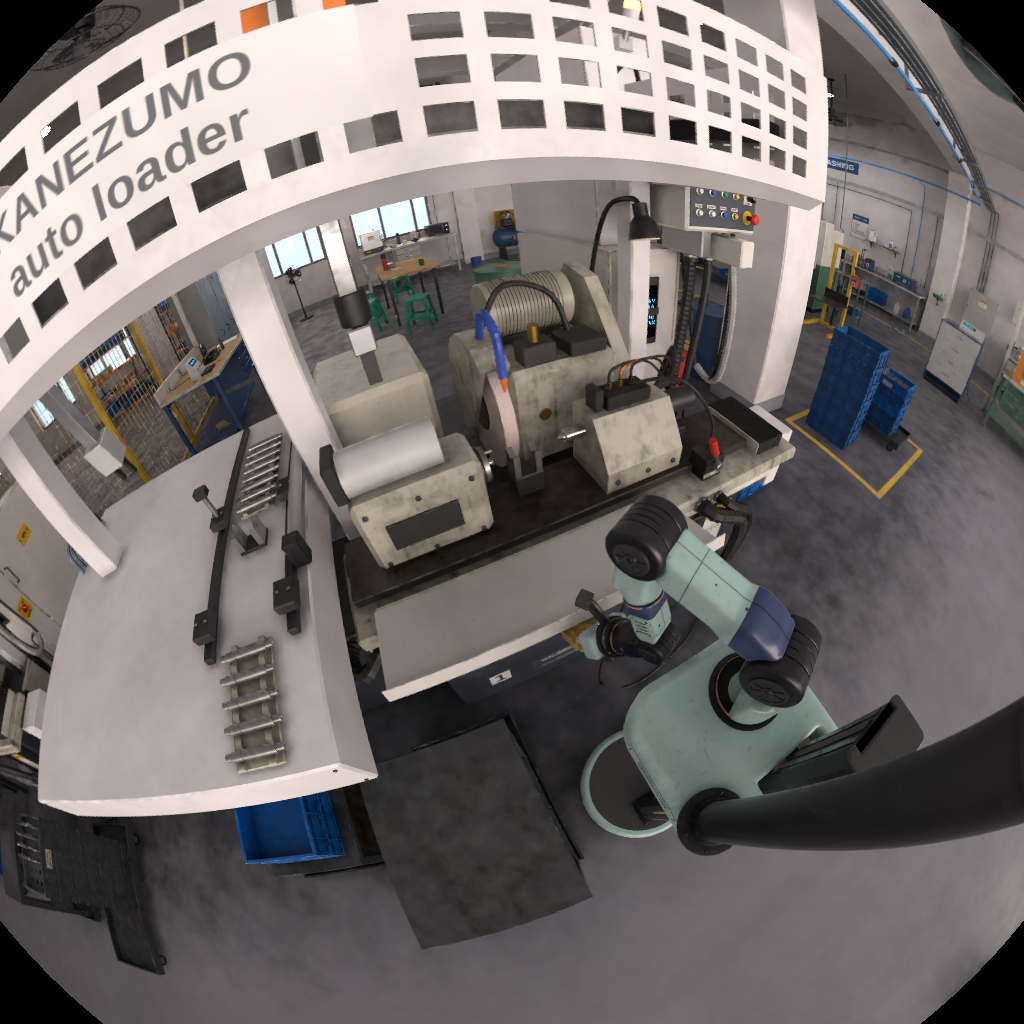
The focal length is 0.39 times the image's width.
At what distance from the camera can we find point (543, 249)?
1.474m

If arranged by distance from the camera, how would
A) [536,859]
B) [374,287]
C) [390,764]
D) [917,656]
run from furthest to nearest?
[374,287] → [917,656] → [390,764] → [536,859]

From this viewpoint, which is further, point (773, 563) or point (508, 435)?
point (773, 563)

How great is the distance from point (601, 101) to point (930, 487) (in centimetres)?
381.9

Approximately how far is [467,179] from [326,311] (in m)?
8.199

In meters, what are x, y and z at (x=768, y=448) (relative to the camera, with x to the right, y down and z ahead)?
(0.836, -0.207, 1.089)

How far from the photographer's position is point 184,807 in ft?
1.455

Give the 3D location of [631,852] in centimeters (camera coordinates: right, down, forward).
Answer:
(45.1, 128.5, 105.1)

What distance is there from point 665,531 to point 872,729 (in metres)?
0.360

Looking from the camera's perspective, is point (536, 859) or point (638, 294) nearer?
point (536, 859)

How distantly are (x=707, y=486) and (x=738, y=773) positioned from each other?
82.4 cm

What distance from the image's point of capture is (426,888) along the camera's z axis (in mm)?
572

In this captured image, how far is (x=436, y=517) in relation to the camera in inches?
33.53

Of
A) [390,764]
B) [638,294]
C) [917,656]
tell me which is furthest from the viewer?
[917,656]

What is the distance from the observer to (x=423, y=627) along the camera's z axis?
766 mm

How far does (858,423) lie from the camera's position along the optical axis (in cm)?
225.4

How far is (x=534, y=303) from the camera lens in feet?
3.485

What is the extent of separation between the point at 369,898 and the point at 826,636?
2407 mm

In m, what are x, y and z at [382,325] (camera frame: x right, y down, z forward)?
(-1.910, -2.750, 5.168)

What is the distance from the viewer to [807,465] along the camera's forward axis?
2.300m

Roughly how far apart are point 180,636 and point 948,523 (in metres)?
4.290

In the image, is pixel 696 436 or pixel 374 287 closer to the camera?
pixel 696 436

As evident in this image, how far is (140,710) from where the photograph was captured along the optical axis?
0.505m
